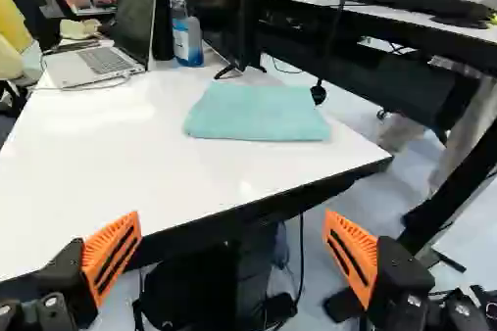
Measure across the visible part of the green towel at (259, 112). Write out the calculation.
Real size ≈ 25.3 cm
Endpoints: (191, 109), (320, 115)
Size in pixels = √((320 − 191)² + (115 − 109)²) = 129 px
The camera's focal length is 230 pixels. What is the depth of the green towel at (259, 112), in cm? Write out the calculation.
Distance from the camera = focal length × real size / size in pixels = 230 × 25.3 / 129 = 45.1 cm
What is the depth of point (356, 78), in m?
0.570
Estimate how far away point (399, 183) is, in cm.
139.7
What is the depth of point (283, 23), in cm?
72.1
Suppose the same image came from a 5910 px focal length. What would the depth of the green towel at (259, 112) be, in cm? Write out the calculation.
Distance from the camera = focal length × real size / size in pixels = 5910 × 25.3 / 129 = 1159.1 cm
